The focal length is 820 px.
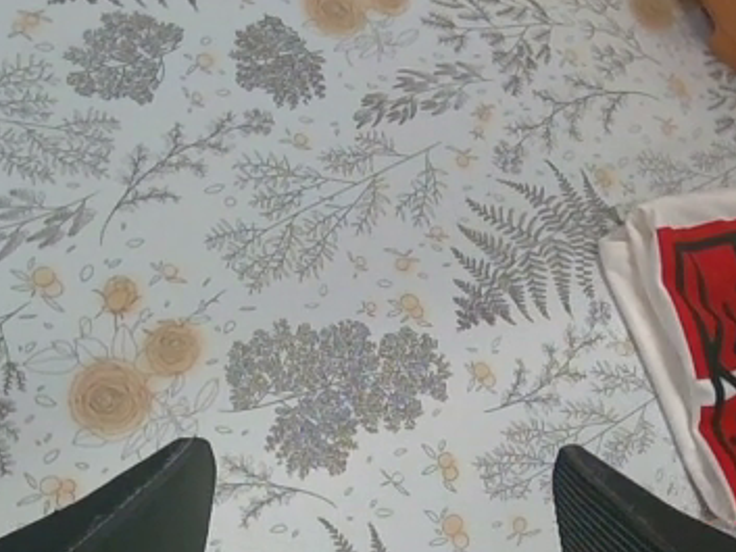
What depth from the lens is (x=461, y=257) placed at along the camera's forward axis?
0.512 metres

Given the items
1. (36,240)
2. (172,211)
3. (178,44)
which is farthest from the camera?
(178,44)

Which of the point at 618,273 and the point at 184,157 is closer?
the point at 184,157

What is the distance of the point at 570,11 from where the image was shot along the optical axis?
615 millimetres

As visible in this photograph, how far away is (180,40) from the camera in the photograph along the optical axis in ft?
1.638

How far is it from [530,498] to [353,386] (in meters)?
0.126

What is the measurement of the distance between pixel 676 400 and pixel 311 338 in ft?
0.820

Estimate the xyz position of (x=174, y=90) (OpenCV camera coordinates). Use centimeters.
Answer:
(-11.2, -10.6, 48.6)

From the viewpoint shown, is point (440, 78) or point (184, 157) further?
point (440, 78)

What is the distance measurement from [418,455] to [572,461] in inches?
13.15

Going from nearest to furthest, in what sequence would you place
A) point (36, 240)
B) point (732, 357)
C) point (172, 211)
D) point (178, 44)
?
point (36, 240)
point (172, 211)
point (178, 44)
point (732, 357)

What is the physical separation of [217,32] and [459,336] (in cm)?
23.4

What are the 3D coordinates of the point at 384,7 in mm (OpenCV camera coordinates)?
(11, -176, 559)

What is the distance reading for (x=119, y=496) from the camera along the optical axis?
0.367ft

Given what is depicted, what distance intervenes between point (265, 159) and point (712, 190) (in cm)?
32.9

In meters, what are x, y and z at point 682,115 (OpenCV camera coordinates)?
(0.236, -0.119, 0.620)

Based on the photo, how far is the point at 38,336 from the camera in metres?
0.413

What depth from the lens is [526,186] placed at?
1.798 feet

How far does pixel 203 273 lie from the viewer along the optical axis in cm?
45.3

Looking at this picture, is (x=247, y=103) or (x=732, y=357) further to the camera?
(x=732, y=357)

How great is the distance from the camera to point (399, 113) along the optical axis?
0.534m

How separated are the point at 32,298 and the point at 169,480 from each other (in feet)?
1.079

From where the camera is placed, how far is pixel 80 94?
1.530 feet
